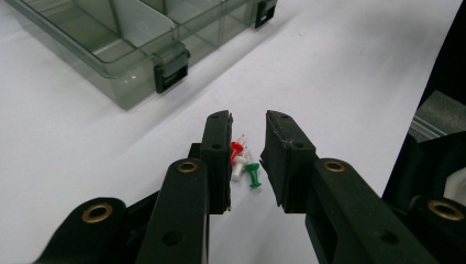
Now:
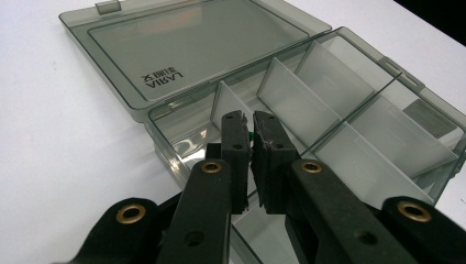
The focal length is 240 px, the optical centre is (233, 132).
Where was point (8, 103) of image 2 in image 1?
out of view
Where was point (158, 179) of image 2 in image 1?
[25, 43]
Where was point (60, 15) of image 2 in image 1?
out of view
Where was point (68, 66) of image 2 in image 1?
out of view
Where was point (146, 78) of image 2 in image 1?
out of view
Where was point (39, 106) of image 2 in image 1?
out of view
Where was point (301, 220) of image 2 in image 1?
on the gripper
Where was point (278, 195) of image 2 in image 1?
on the gripper
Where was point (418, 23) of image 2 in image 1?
out of view
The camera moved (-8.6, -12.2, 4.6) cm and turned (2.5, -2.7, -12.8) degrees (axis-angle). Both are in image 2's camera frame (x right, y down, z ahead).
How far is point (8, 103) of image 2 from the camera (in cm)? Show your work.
Match in image 1: out of view, so can't triangulate
Depth by eye ~ 15.2 cm
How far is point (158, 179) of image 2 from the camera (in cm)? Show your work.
Match in image 1: (25, 43)
Lens distortion: small
Corrected for the turn = (25, 43) rotated by (-2.5, 2.7, 12.8) degrees = (70, 18)
Parallax in y = 18 - 179 = -161 px
Pixels from centre = 18 - 132 = -114 px
Depth = (focal length * move down - pixels from centre * move ahead) / parallax = (240 * (-12.2) - (-114) * 4.6) / (-161) = (-2928 - (-524.4)) / (-161) = -2403.6 / (-161) = 14.9 cm
